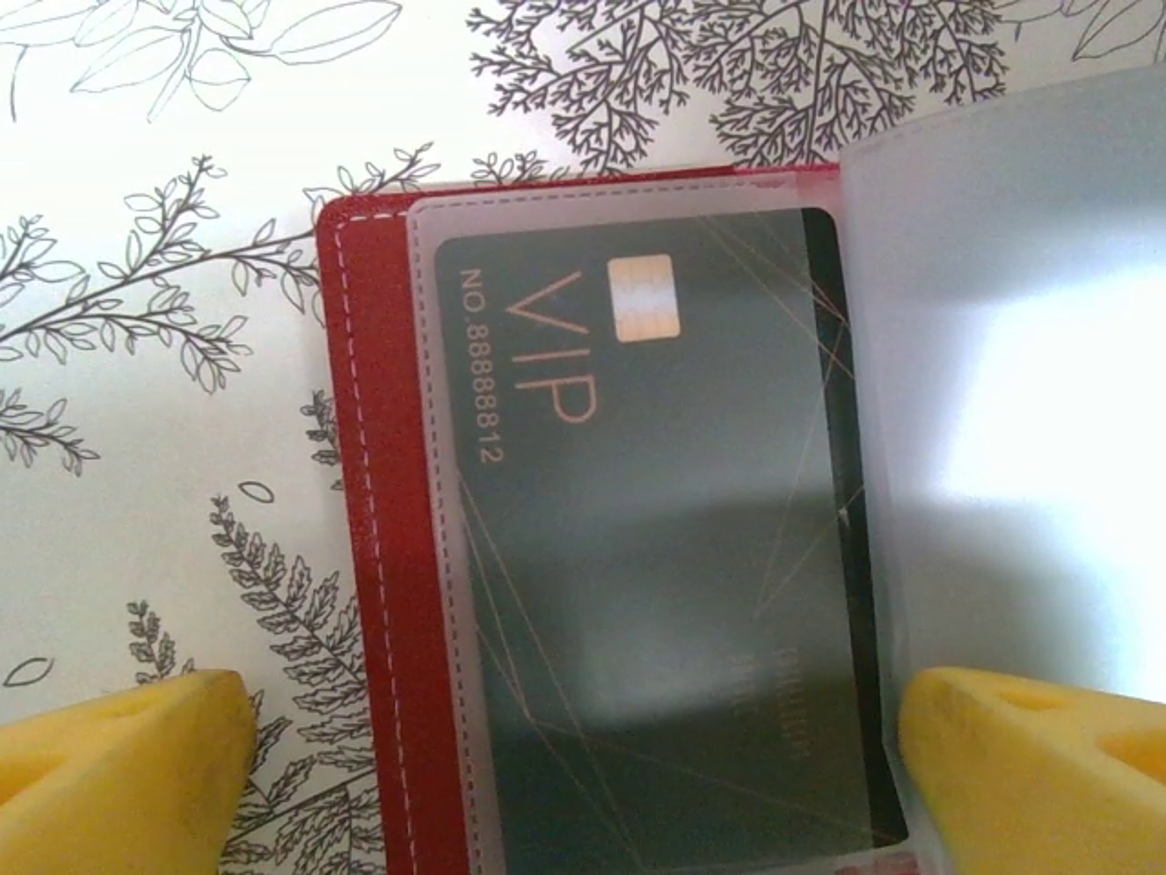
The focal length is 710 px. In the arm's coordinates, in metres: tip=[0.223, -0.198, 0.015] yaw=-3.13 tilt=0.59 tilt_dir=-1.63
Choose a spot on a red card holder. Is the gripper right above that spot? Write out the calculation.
Red card holder: at (374, 547)
Where the gripper would land: (602, 698)
Error right in the picture ≈ -0.030 m
Error up in the picture ≈ 0.019 m
Picture right, in the arm's axes = (cos(yaw), sin(yaw)) = (cos(-3.13), sin(-3.13)) = (-1.000, -0.012)
Picture up, in the arm's axes = (-sin(yaw), cos(yaw)) = (0.012, -1.000)
Move = error right * picture right + error up * picture up = -0.030 * (-1.000, -0.012) + 0.019 * (0.012, -1.000) = (0.030, -0.019) m
Target = tip + move = (0.223, -0.198) + (0.030, -0.019) = (0.253, -0.217) m
Length of the move = sqrt(0.030^2 + (-0.019)^2) = 0.036 m
Lined up (within 0.02 m)? 0.036 >= 0.02, so no
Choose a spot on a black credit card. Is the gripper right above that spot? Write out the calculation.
Black credit card: at (675, 547)
Where the gripper would land: (602, 698)
Error right in the picture ≈ 0.009 m
Error up in the picture ≈ 0.019 m
Picture right, in the arm's axes = (cos(yaw), sin(yaw)) = (cos(-3.13), sin(-3.13)) = (-1.000, -0.012)
Picture up, in the arm's axes = (-sin(yaw), cos(yaw)) = (0.012, -1.000)
Move = error right * picture right + error up * picture up = 0.009 * (-1.000, -0.012) + 0.019 * (0.012, -1.000) = (-0.009, -0.019) m
Target = tip + move = (0.223, -0.198) + (-0.009, -0.019) = (0.214, -0.217) m
Length of the move = sqrt((-0.009)^2 + (-0.019)^2) = 0.021 m
Lined up (within 0.02 m)? 0.021 >= 0.02, so no
